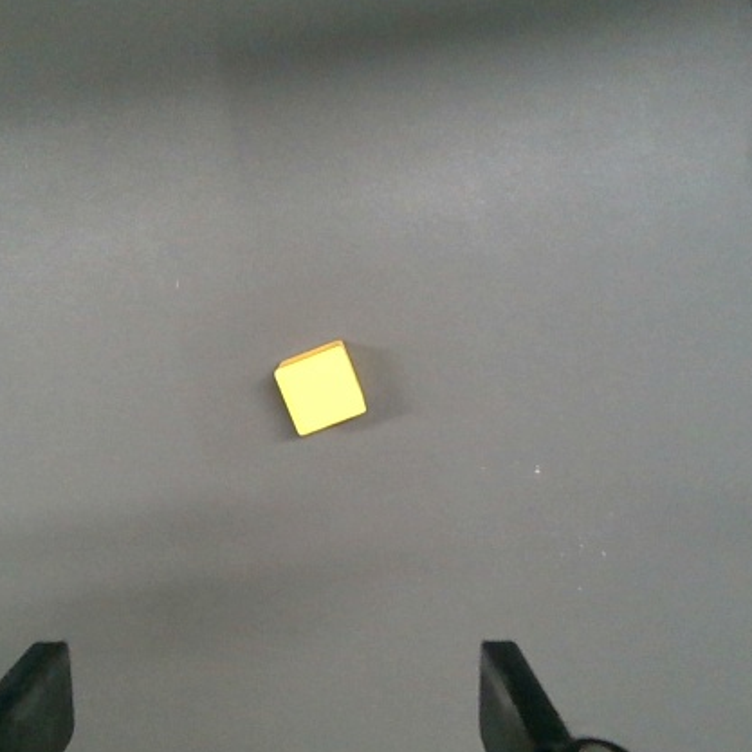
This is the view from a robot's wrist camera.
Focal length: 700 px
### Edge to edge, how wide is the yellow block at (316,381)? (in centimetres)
~5.1 cm

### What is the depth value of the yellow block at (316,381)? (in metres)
~0.485 m

